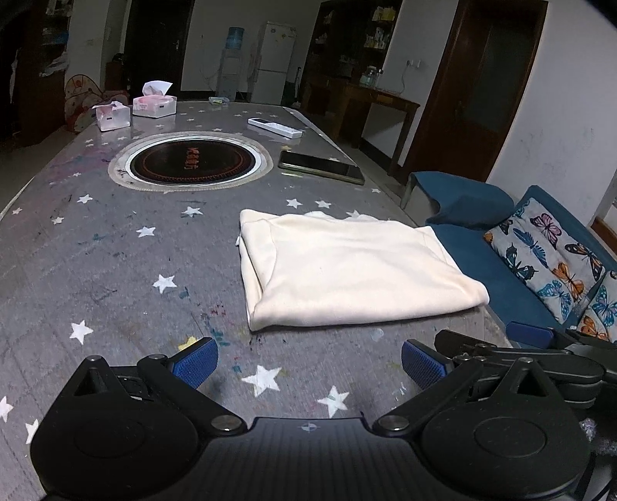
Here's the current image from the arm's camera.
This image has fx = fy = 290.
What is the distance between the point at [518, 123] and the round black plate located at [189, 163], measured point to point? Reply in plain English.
Best guess: 76.8 in.
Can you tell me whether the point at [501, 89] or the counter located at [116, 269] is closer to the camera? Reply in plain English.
I'd say the counter located at [116, 269].
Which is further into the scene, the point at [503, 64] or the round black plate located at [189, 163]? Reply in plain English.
I'd go with the point at [503, 64].
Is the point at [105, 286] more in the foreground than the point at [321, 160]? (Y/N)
Y
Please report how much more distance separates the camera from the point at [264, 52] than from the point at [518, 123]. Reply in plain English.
Just about 80.6 in.
